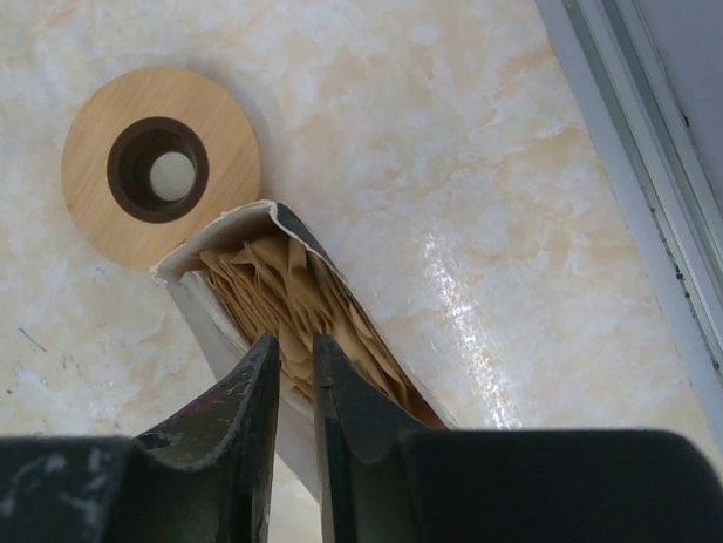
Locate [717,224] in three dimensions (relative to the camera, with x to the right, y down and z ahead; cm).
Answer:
(23.3, -3.1, 35.6)

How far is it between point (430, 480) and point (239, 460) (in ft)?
0.12

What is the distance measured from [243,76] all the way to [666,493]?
0.32m

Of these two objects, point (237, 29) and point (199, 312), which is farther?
point (237, 29)

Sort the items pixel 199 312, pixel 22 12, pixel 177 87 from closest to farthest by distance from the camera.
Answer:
1. pixel 199 312
2. pixel 177 87
3. pixel 22 12

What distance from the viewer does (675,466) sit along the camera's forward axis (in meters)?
0.04

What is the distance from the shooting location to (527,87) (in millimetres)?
312

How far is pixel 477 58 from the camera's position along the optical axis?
0.31 metres

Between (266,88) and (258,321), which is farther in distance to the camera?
(266,88)

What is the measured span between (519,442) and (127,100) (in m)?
0.31

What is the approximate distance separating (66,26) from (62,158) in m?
0.09

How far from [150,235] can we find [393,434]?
0.25 m

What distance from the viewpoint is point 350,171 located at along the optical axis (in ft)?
1.02

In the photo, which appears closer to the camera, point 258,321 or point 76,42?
point 258,321

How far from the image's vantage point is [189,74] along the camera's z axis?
0.921 ft

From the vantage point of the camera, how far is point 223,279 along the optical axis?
189 millimetres

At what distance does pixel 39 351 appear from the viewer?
0.31 metres

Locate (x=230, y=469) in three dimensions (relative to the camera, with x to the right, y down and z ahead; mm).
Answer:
(-14, 21, 53)

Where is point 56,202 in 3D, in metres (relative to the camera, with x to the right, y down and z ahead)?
(-0.197, -0.045, 0.308)

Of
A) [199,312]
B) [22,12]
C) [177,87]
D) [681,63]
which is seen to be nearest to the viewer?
[199,312]

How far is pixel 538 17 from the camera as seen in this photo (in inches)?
12.23

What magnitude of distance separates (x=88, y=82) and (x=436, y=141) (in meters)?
0.22

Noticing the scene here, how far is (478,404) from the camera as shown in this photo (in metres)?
0.32
